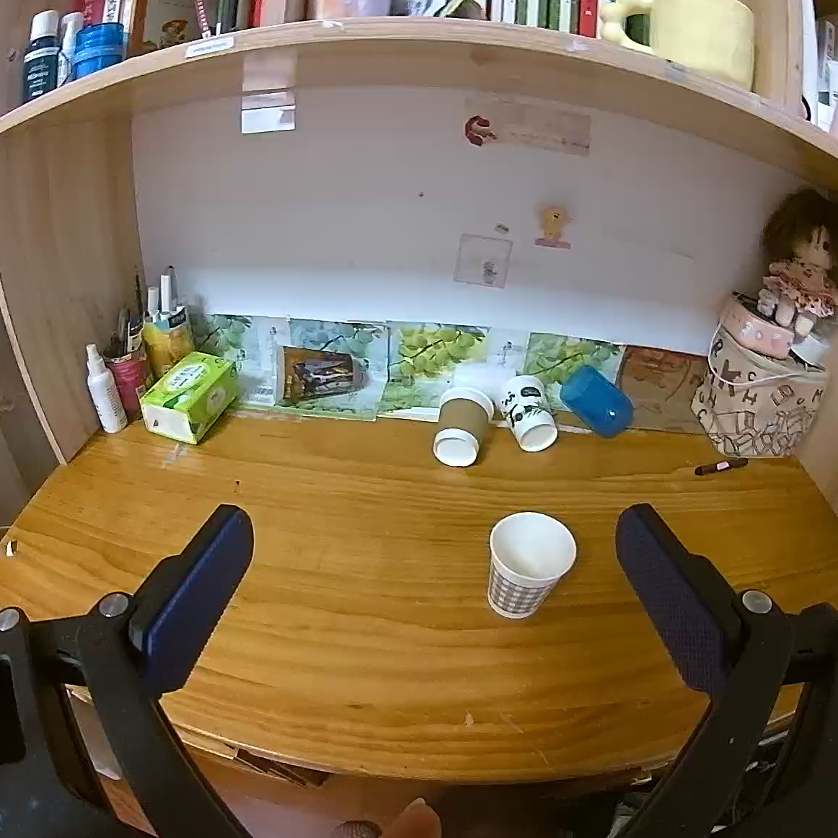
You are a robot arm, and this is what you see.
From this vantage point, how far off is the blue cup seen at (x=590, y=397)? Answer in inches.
24.0 inches
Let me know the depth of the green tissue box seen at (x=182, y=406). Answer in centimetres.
49.6 centimetres
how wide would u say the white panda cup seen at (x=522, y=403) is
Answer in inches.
2.2 inches
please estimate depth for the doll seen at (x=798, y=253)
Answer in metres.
0.465 metres
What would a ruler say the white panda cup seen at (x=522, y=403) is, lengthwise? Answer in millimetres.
104 millimetres
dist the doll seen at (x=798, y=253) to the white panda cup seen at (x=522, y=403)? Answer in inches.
19.2 inches
